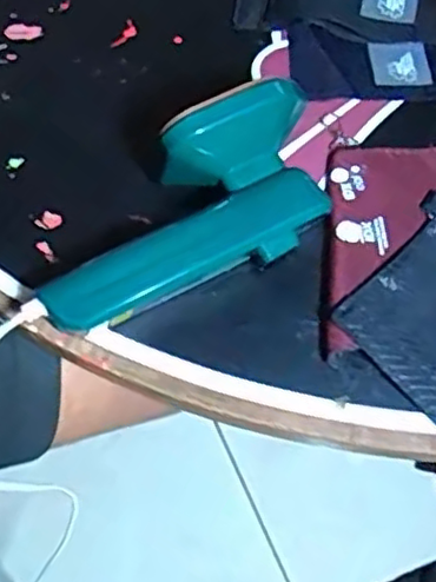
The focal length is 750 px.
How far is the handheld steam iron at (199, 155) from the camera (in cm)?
40.7
